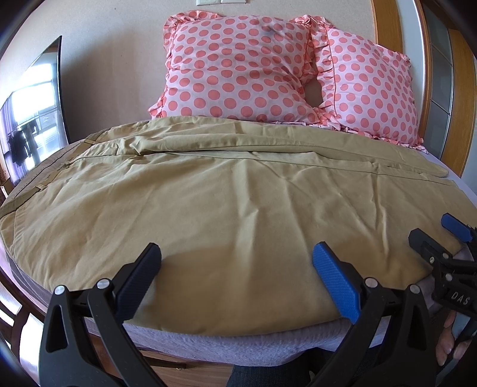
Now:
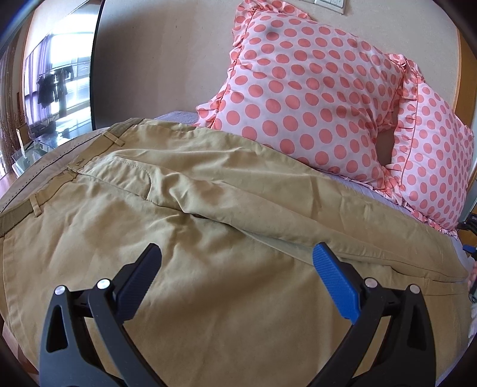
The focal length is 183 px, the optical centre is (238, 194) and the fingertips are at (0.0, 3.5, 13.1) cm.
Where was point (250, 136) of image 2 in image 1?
[187, 113]
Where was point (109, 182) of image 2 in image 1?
[92, 155]
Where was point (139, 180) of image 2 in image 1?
[111, 148]
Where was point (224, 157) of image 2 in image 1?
[167, 128]
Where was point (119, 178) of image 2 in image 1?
[99, 151]
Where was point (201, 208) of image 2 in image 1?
[147, 144]
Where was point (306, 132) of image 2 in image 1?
[227, 97]
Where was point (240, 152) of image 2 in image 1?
[180, 124]
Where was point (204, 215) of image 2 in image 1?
[150, 148]
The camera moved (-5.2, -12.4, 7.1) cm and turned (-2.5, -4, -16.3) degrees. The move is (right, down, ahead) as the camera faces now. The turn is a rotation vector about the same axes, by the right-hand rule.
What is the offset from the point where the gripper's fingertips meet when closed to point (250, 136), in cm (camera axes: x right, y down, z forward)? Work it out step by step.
Same point in image 1: (187, 113)
Lens distortion: too large to triangulate
Estimated depth ≈ 30.8 cm
Right of the camera ≈ 2.2 cm
Down from the camera ≈ -10.1 cm
Offset = (right, down, depth) - fingertips = (2.2, -10.1, 30.8) - (0.0, 3.5, 13.1) = (2.2, -13.6, 17.7) cm
Between the fingers? no
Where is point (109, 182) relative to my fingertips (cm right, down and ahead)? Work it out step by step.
Same point in image 1: (92, 155)
Lens distortion: too large to triangulate
Estimated depth ≈ 16.8 cm
Right of the camera ≈ -14.4 cm
Down from the camera ≈ -1.4 cm
Offset = (right, down, depth) - fingertips = (-14.4, -1.4, 16.8) - (0.0, 3.5, 13.1) = (-14.4, -4.9, 3.7) cm
Between the fingers? no
